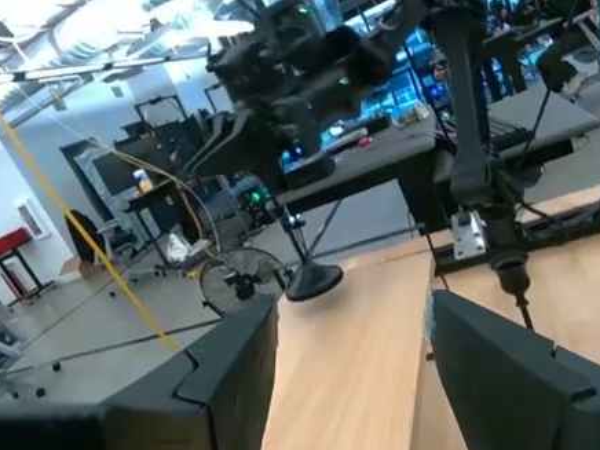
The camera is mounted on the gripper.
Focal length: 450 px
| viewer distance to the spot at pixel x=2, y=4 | 4.08 m |
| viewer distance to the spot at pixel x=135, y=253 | 5.08 m |
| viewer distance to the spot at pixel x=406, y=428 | 0.29 m |
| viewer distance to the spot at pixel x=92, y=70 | 4.81 m |
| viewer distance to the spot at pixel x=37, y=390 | 3.42 m |
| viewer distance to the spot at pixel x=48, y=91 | 4.76 m |
